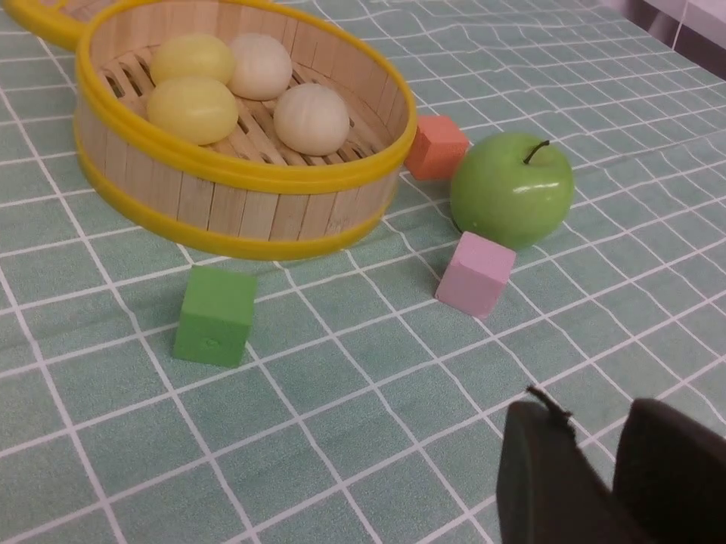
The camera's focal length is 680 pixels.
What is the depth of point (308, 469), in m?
0.314
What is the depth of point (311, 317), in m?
0.384
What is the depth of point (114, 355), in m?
0.333
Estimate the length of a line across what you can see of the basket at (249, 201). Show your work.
Actual span ~ 20.9 cm
Edge pixels: (74, 129), (415, 129)
Span in the image = 415 - 74 = 341 px
